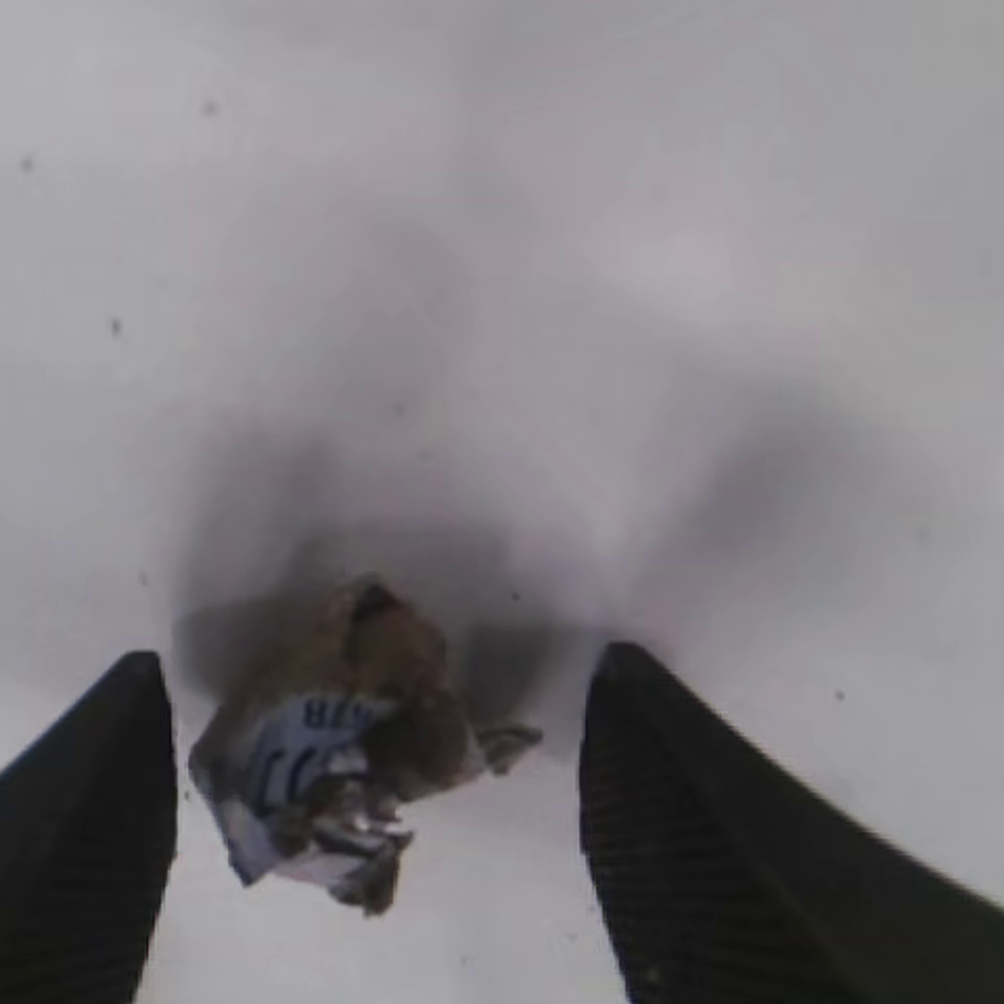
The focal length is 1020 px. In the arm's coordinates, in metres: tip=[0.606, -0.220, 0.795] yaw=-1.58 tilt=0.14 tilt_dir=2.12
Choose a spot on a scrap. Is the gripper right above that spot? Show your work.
Scrap: at (325, 764)
Spot straight below the gripper: (370, 678)
Gap right in the picture ~ -0.003 m
Gap up in the picture ~ 0.005 m (as if seen from straight overhead; perspective puts the point's pixel below the landing spot)
Picture right, in the arm's axes = (cos(yaw), sin(yaw)) = (cos(-1.58), sin(-1.58)) = (-0.009, -1.000)
Picture up, in the arm's axes = (-sin(yaw), cos(yaw)) = (1.000, -0.009)
Move = gap right * picture right + gap up * picture up = -0.003 * (-0.009, -1.000) + 0.005 * (1.000, -0.009) = (0.005, 0.003) m
Target = tip + move = (0.606, -0.220) + (0.005, 0.003) = (0.611, -0.217) m
Distance to move = sqrt(0.005**2 + 0.003**2) = 0.006 m
Lined up (within 0.02 m)? 0.006 < 0.02, so yes
